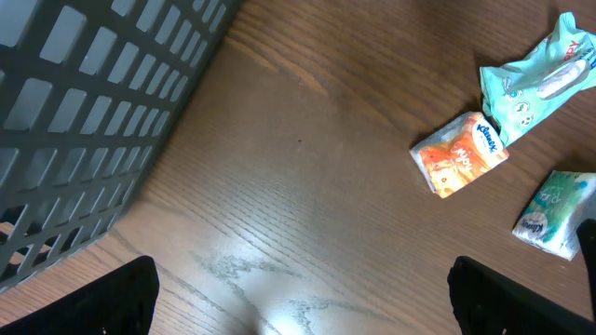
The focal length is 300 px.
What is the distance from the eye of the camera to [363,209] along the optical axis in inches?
12.31

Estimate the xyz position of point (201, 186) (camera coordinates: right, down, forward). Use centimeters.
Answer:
(-10.5, 1.9, 32.2)

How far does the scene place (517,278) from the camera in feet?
1.001

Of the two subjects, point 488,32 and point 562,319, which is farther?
point 488,32

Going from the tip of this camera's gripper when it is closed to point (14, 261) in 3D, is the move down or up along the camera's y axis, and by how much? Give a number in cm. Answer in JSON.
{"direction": "down", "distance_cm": 2.5}

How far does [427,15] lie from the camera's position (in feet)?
0.996

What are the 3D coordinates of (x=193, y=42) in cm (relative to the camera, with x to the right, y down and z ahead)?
(-8.8, -10.4, 24.8)

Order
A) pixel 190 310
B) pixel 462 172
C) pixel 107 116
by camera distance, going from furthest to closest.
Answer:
pixel 190 310 → pixel 462 172 → pixel 107 116

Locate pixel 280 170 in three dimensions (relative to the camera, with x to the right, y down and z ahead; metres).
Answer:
(-0.020, 0.002, 0.317)

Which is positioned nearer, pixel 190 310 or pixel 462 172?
pixel 462 172

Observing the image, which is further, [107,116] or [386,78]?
[386,78]

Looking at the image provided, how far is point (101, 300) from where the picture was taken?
0.231ft

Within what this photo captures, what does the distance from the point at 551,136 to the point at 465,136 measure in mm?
105

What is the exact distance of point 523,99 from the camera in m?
0.267

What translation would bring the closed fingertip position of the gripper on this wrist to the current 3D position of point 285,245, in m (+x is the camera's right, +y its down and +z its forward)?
(-0.015, 0.047, 0.223)

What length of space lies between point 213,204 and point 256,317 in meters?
0.130

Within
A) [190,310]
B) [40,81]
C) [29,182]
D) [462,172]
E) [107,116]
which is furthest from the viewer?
[190,310]

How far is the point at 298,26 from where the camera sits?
0.312 meters

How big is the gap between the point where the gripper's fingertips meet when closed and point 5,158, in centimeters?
14.7

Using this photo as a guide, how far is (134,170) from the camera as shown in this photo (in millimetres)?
274

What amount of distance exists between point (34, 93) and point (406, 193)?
11.56 inches

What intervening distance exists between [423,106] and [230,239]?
243mm

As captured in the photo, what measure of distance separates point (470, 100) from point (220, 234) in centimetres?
29.3

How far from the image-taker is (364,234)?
0.313 metres

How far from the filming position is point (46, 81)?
13.7cm

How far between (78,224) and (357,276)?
25.5 cm

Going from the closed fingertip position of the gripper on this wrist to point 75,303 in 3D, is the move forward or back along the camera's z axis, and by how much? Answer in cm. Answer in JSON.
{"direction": "back", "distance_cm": 3.1}
